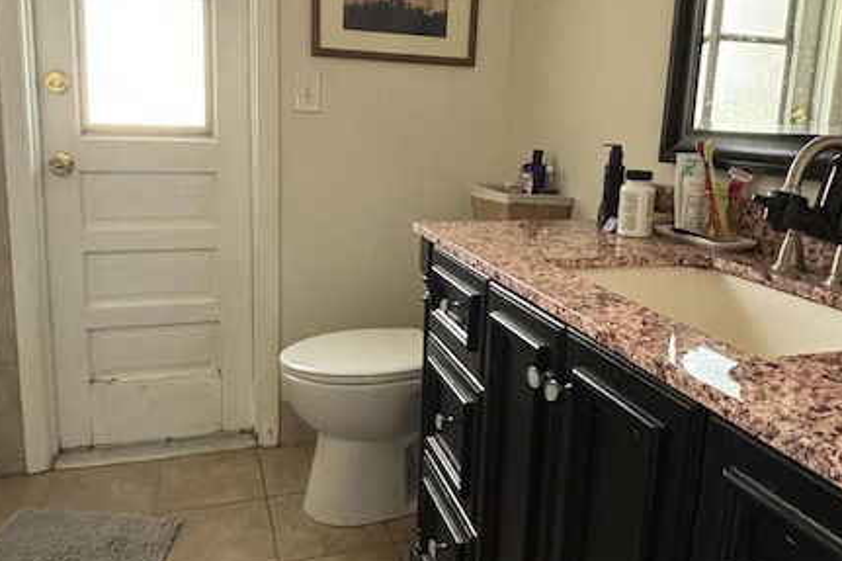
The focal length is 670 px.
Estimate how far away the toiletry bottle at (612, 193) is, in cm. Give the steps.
Opposite edges: (618, 144), (605, 230)
Real size ≈ 20.1 cm
Size in the image = √((618 − 605)² + (230 − 144)²) = 87 px
Distance from the camera = focal length × real size ÷ size in the image = 670 × 20.1 ÷ 87 = 154.8 cm
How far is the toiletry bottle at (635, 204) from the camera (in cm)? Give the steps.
Opposite edges: (639, 170), (634, 238)
Real size ≈ 14.3 cm
Size in the image = √((639 − 634)² + (238 − 170)²) = 68 px
Distance from the camera = focal length × real size ÷ size in the image = 670 × 14.3 ÷ 68 = 140.9 cm
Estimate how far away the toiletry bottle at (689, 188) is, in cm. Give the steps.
Opposite edges: (692, 151), (692, 234)
Real size ≈ 16.6 cm
Size in the image = 234 − 151 = 83 px
Distance from the camera = focal length × real size ÷ size in the image = 670 × 16.6 ÷ 83 = 134.0 cm
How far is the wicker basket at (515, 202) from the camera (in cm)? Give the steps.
Opposite edges: (470, 202), (573, 206)
Real size ≈ 29.0 cm
Size in the image = √((573 − 470)² + (206 − 202)²) = 103 px
Distance from the camera = focal length × real size ÷ size in the image = 670 × 29.0 ÷ 103 = 188.6 cm
